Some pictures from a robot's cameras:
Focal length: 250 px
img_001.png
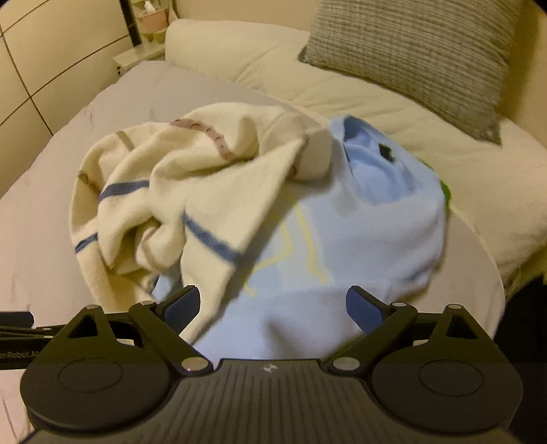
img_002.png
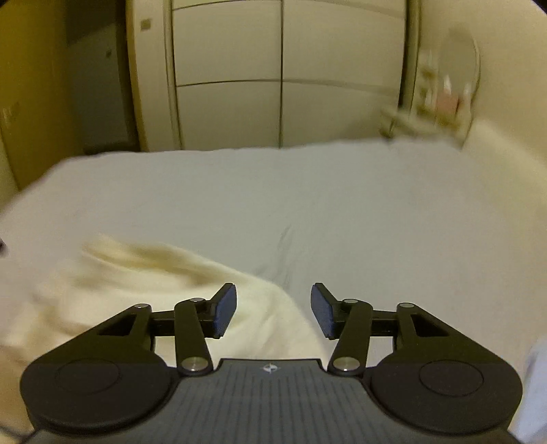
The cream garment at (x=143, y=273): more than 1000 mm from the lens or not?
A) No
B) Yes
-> A
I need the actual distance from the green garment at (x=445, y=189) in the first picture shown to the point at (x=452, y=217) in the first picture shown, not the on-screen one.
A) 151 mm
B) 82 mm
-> B
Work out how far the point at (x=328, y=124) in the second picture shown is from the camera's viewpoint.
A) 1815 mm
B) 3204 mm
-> A
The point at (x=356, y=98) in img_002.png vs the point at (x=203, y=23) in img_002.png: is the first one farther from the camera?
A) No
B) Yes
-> B
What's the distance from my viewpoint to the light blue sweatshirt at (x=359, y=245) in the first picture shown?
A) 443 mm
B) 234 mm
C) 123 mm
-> B
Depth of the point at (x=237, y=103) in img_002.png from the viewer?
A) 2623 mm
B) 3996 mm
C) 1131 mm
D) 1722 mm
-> D
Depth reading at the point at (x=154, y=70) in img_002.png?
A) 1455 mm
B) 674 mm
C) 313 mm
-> A
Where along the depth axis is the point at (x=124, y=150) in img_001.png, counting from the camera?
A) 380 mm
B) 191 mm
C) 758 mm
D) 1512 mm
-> A
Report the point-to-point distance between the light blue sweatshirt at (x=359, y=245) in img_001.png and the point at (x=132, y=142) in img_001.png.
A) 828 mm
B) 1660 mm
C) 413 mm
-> C
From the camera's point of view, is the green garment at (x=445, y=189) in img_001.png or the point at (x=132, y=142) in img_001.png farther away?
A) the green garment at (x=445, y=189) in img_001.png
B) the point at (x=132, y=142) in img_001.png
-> B
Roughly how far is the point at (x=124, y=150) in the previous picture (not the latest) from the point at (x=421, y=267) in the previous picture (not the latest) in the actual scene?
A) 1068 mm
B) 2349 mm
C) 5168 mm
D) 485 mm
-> D
